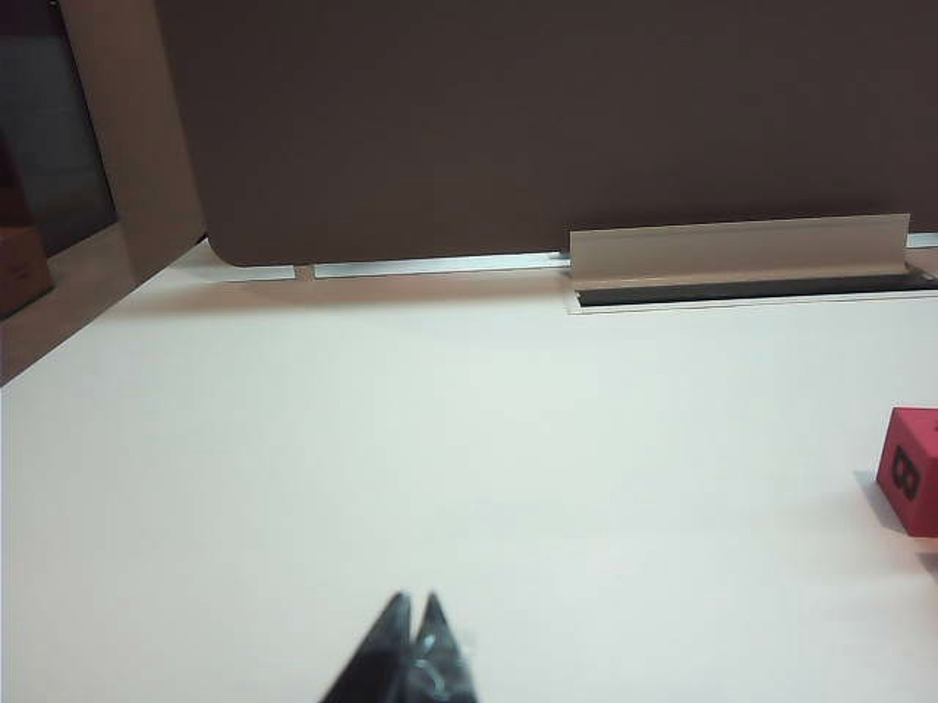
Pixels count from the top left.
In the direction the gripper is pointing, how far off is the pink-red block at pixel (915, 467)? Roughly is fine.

0.21 meters.

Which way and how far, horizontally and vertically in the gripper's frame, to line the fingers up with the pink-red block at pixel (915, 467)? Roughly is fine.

Right by 0.23 meters, down by 0.14 meters.

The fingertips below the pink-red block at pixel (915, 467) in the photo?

Yes.

